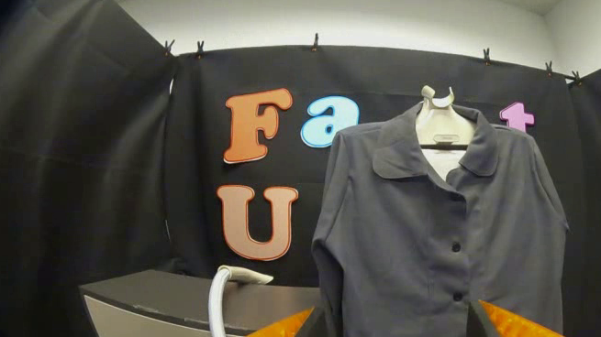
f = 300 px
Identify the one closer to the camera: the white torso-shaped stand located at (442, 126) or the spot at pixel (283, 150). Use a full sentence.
Of the spot at pixel (283, 150) and the white torso-shaped stand located at (442, 126), the one nearer the lens is the white torso-shaped stand located at (442, 126).
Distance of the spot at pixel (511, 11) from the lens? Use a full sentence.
In this image, the depth of the spot at pixel (511, 11) is roughly 189.3 centimeters.
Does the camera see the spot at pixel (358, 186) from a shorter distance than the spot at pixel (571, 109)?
yes
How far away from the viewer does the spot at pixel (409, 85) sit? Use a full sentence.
The spot at pixel (409, 85) has a depth from the camera of 116.1 centimeters.
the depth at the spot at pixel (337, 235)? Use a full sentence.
The camera is separated from the spot at pixel (337, 235) by 44.9 centimeters.
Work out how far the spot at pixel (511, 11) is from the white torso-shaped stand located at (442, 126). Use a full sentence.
Measured in 3D, the distance from the spot at pixel (511, 11) to the white torso-shaped stand located at (442, 126) is 261.5 centimeters.
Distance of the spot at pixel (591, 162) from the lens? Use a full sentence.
The image puts the spot at pixel (591, 162) at a depth of 89.7 centimeters.
